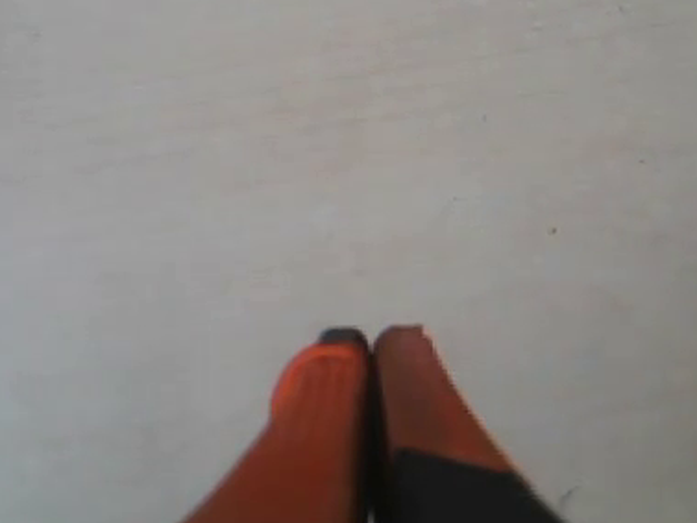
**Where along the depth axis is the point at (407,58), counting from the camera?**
About 25.2 centimeters.

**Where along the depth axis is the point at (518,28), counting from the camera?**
About 25.3 centimeters.

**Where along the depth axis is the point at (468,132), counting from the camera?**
About 25.1 centimeters.

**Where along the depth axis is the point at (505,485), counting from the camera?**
About 8.3 centimeters.

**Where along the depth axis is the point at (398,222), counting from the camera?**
About 24.9 centimeters.

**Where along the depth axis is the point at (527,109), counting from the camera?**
About 25.1 centimeters.

